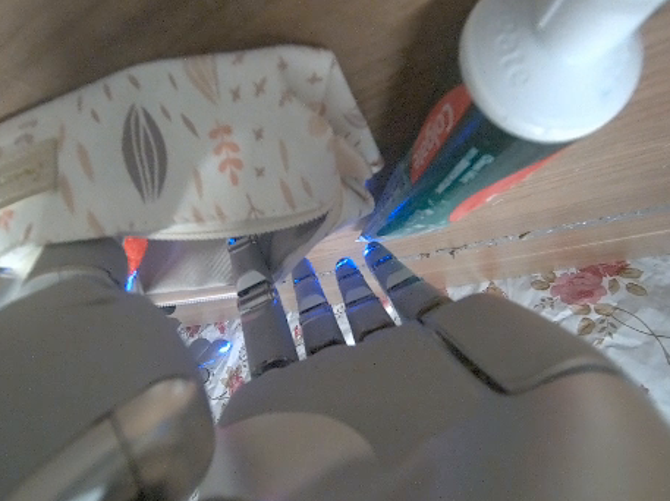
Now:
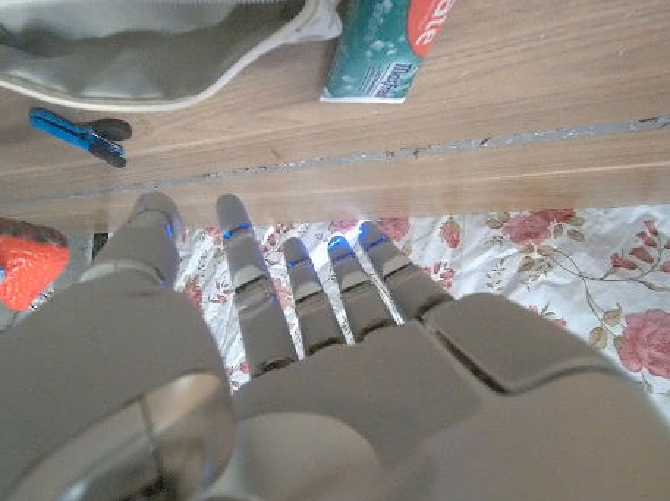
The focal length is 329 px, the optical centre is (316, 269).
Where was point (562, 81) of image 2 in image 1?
[602, 191]
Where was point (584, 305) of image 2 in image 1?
[665, 368]
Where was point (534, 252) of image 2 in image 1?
[592, 313]
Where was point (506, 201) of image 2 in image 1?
[550, 265]
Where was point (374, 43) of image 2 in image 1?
[414, 225]
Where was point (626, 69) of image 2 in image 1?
out of view
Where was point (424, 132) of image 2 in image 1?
[459, 238]
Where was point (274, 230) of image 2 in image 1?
hidden
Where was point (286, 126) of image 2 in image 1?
[322, 254]
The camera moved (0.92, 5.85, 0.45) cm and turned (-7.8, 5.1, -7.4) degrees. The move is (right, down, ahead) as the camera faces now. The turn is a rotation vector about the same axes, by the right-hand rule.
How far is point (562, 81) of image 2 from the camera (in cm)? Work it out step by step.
Match in image 1: (602, 191)
Lens distortion: small, but non-square pixels can throw off triangulation
Estimated depth ≈ 20.8 cm
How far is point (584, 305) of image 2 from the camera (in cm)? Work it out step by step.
Match in image 1: (665, 368)
Lens distortion: small, but non-square pixels can throw off triangulation
Estimated depth ≈ 44.3 cm
